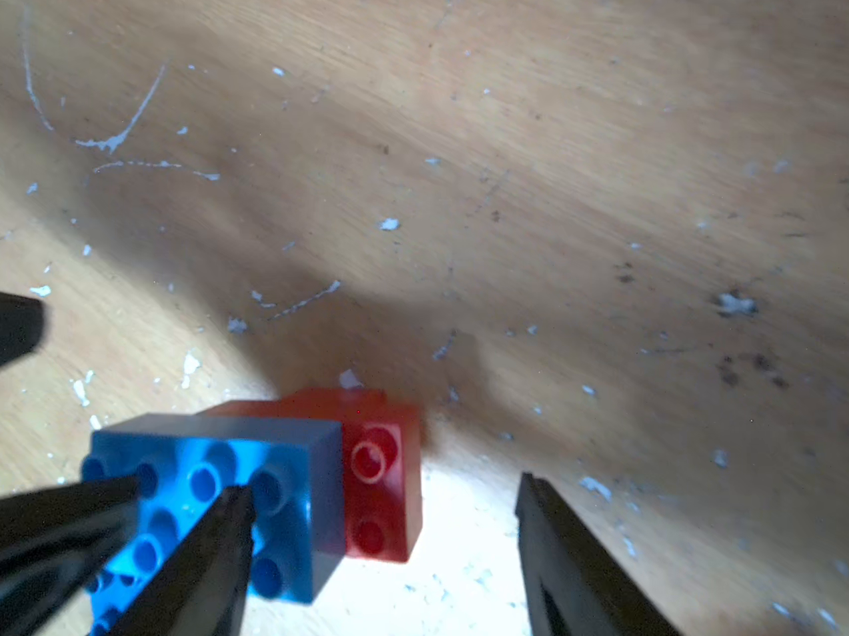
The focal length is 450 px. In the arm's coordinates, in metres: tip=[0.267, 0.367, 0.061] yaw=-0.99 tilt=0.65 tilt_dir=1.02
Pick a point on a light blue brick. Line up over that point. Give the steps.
Light blue brick: at (187, 457)
Where the gripper would land: (395, 479)
Gap right in the image ≈ -0.045 m
Gap up in the image ≈ 0.007 m
Image right, in the arm's axes = (cos(yaw), sin(yaw)) = (cos(-0.99), sin(-0.99)) = (0.549, -0.836)
Image up, in the arm's axes = (-sin(yaw), cos(yaw)) = (0.836, 0.549)
Move = gap right × image right + gap up × image up = -0.045 × (0.549, -0.836) + 0.007 × (0.836, 0.549) = (-0.019, 0.041) m
Target = tip + move = (0.267, 0.367) + (-0.019, 0.041) = (0.248, 0.408) m
Length of the move = √((-0.019)² + 0.041²) = 0.045 m
Already lined up (within 0.02 m)? 0.045 ≥ 0.02, so no
